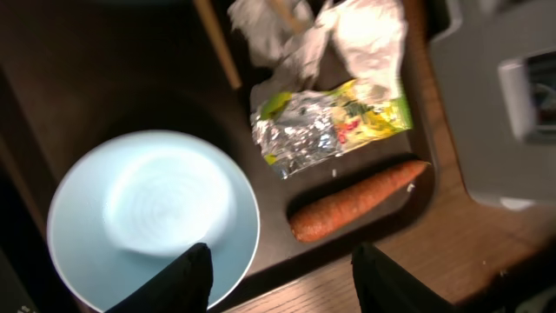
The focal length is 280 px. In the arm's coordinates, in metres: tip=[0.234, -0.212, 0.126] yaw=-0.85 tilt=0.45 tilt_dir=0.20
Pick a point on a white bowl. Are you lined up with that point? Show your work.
White bowl: at (155, 196)
Going straight down, the gripper lands at: (245, 199)
Gap right in the picture ≈ -0.063 m
Gap up in the picture ≈ -0.005 m
Picture right, in the arm's axes = (cos(yaw), sin(yaw)) = (cos(-0.85), sin(-0.85)) = (0.660, -0.751)
Picture up, in the arm's axes = (-sin(yaw), cos(yaw)) = (0.751, 0.660)
Move = gap right × picture right + gap up × picture up = -0.063 × (0.660, -0.751) + (-0.005) × (0.751, 0.660) = (-0.045, 0.044) m
Target = tip + move = (0.234, -0.212) + (-0.045, 0.044) = (0.189, -0.168) m
Distance to move = √((-0.045)² + 0.044²) = 0.063 m
Lined up (within 0.02 m)? 0.063 ≥ 0.02, so no
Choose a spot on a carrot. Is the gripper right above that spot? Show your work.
Carrot: at (327, 214)
Going straight down, the gripper lands at: (245, 199)
Gap right in the picture ≈ 0.063 m
Gap up in the picture ≈ -0.017 m
Picture right, in the arm's axes = (cos(yaw), sin(yaw)) = (cos(-0.85), sin(-0.85)) = (0.660, -0.751)
Picture up, in the arm's axes = (-sin(yaw), cos(yaw)) = (0.751, 0.660)
Move = gap right × picture right + gap up × picture up = 0.063 × (0.660, -0.751) + (-0.017) × (0.751, 0.660) = (0.029, -0.059) m
Target = tip + move = (0.234, -0.212) + (0.029, -0.059) = (0.263, -0.271) m
Distance to move = √(0.029² + (-0.059)²) = 0.066 m
Lined up (within 0.02 m)? 0.066 ≥ 0.02, so no
